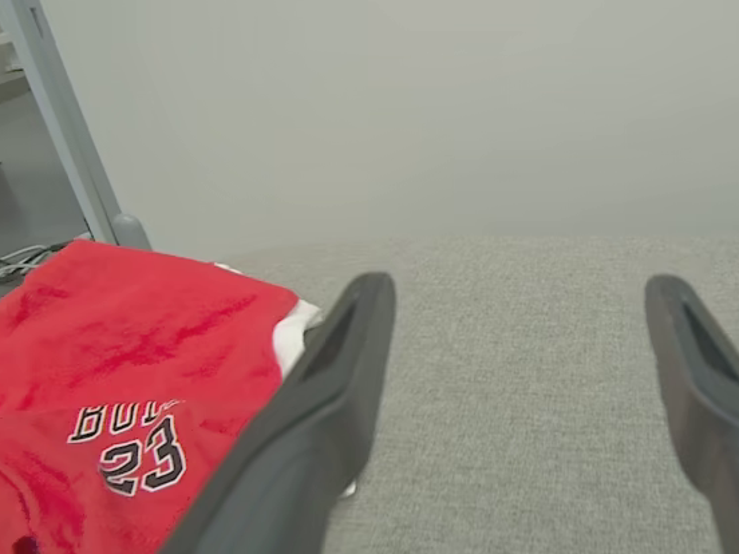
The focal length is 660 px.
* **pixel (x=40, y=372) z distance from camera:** 38.6 cm
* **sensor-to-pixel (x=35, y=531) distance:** 25.9 cm
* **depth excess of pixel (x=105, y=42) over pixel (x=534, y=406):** 56.8 cm
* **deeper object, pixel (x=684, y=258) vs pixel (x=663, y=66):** pixel (x=663, y=66)
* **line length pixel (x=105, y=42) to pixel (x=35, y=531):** 70.7 cm
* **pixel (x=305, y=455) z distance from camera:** 7.6 cm
